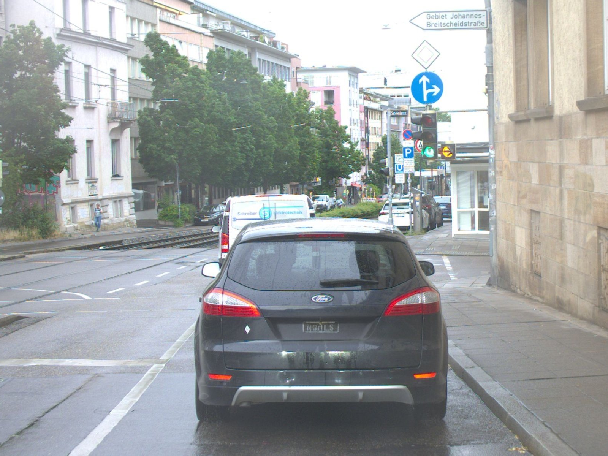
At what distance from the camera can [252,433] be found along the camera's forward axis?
8502 millimetres

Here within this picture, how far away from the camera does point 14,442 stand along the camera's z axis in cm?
888

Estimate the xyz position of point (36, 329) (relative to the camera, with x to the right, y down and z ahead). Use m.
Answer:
(-3.55, 1.34, 17.33)

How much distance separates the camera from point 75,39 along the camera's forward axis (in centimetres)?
7126

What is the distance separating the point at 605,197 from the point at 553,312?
9.36ft

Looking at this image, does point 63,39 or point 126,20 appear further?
point 126,20

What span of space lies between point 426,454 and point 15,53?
5553 cm

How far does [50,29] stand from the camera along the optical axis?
62.6 metres

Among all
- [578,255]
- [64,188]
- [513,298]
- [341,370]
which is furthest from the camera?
[64,188]

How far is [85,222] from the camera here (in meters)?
72.0

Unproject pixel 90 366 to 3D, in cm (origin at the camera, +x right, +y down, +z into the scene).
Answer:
(-216, 139, 1319)

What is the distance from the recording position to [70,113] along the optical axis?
64.9m

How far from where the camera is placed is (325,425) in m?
8.73

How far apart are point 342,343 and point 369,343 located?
18 centimetres

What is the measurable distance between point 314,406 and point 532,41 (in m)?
12.8

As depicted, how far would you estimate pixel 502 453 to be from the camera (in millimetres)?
8323

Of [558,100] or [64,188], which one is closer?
[558,100]

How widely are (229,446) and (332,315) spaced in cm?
111

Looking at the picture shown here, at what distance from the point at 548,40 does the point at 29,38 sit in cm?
4678

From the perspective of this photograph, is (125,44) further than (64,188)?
Yes

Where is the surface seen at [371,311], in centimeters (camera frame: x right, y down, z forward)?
(43, 54, 839)

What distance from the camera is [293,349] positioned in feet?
27.5

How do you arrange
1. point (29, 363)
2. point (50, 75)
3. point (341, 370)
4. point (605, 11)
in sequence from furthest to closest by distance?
point (50, 75) → point (605, 11) → point (29, 363) → point (341, 370)
